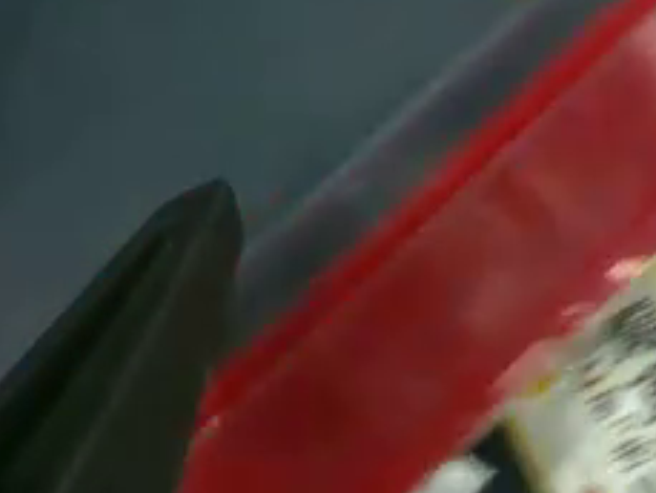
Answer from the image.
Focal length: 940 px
Measured from the camera, the spot at pixel <313, 414> is 143 mm away.
The spot at pixel <373, 64> appears at a camera distance of 151 mm.
The spot at pixel <379, 75> lies at roughly 150 mm from the camera.
The Euclidean distance from the spot at pixel <373, 64> to the spot at pixel <322, 182> measures 24 mm.
Relative to the camera, the spot at pixel <322, 182> sits at a depth of 140 mm.
Of the spot at pixel <236, 98> and the spot at pixel <396, 204>, the camera is farther from the spot at pixel <236, 98>.
Relative to the camera, the spot at pixel <491, 305> sits at a depth of 149 mm.
